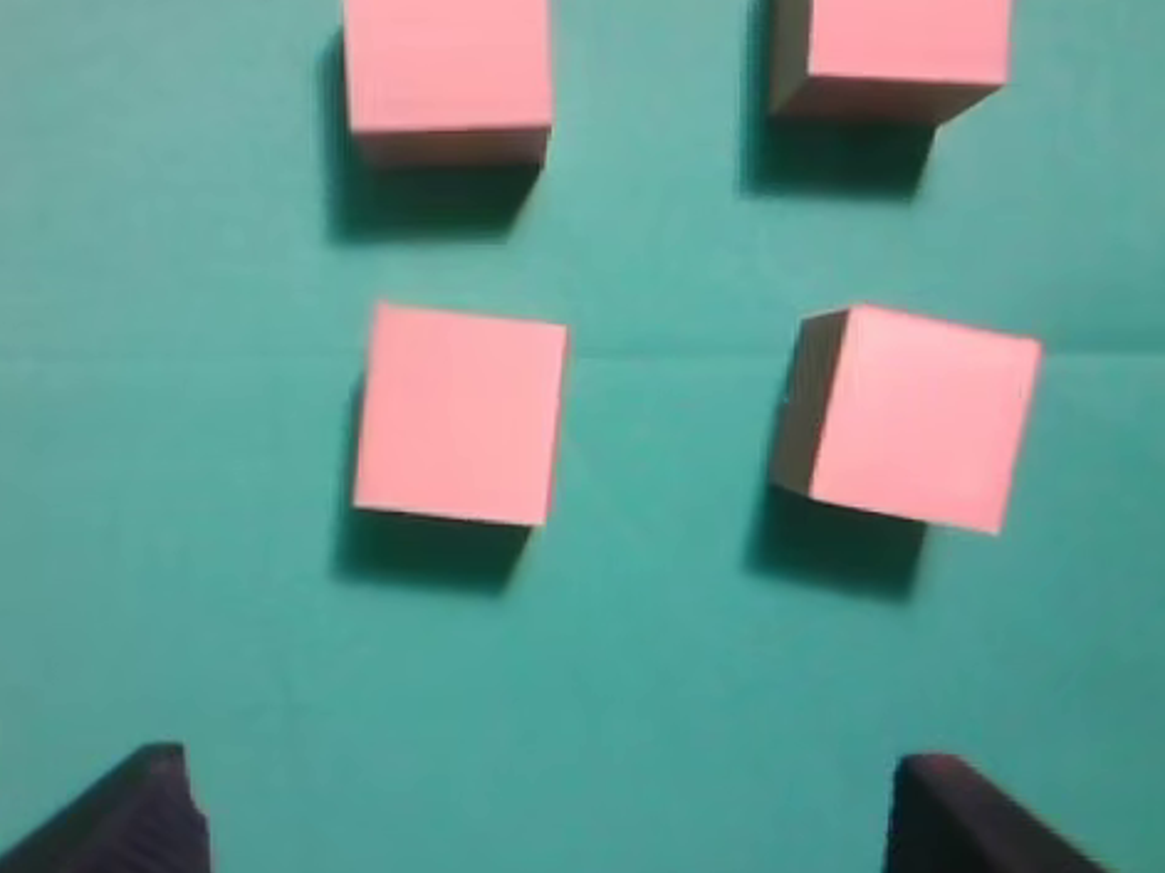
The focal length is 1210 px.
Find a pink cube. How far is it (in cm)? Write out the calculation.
Position in the image: (906, 406)
Edge pixels: (788, 392), (1021, 439)
Apparent size = sqrt((1021 - 788)^2 + (439 - 392)^2) = 238 px
Physical size ≈ 3.7 cm
Depth = focal length * physical size / apparent size = 1210 * 3.7 / 238 = 18.8 cm
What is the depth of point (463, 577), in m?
0.214
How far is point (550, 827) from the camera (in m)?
0.218
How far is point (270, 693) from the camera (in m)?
0.214
